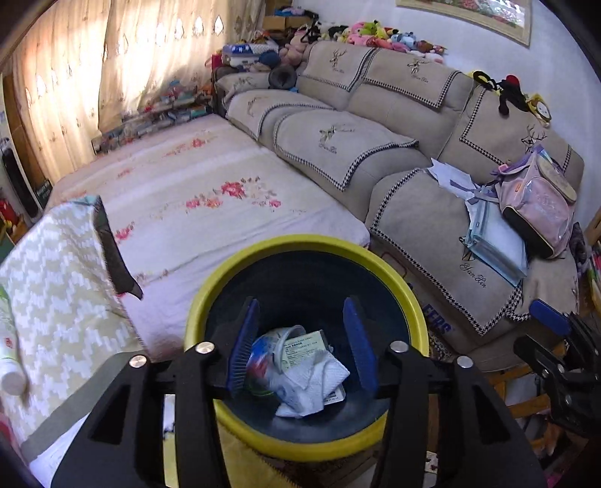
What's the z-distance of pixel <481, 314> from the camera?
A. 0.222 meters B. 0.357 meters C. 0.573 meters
C
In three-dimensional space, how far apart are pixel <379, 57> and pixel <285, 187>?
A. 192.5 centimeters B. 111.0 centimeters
B
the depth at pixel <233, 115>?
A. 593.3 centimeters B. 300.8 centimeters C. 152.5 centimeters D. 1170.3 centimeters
C
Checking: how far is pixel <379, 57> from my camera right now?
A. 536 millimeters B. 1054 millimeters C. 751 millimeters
B
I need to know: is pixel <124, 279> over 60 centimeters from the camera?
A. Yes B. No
B
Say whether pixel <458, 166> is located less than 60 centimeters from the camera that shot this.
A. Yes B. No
B
